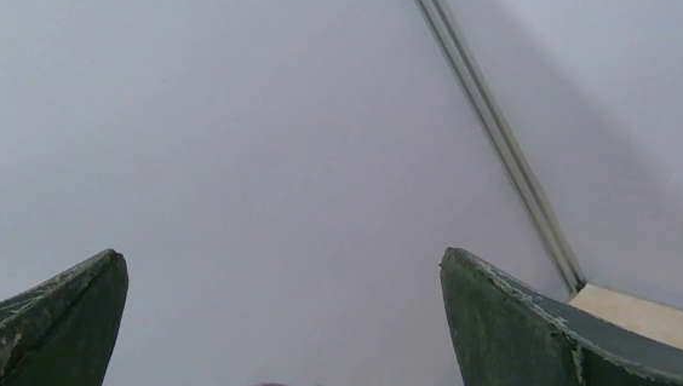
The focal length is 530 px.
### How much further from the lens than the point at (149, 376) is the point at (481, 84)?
18.3 centimeters

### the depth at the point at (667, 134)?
70.9 centimeters

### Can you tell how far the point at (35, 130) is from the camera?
63.7 centimeters

